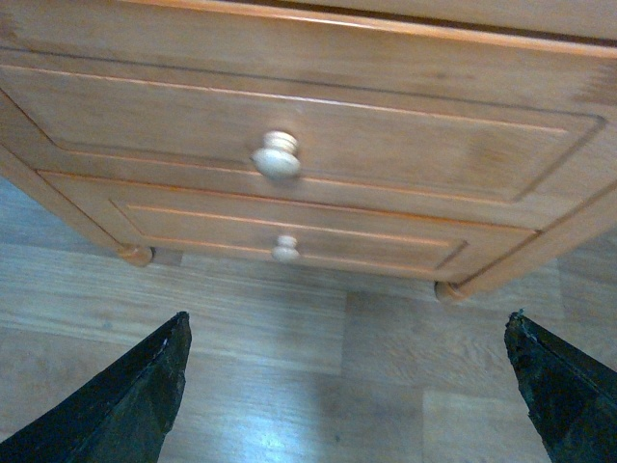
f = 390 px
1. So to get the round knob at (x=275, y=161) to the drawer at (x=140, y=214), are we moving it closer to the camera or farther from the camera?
farther
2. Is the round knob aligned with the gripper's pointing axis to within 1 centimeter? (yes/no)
no
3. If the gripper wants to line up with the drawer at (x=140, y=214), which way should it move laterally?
left
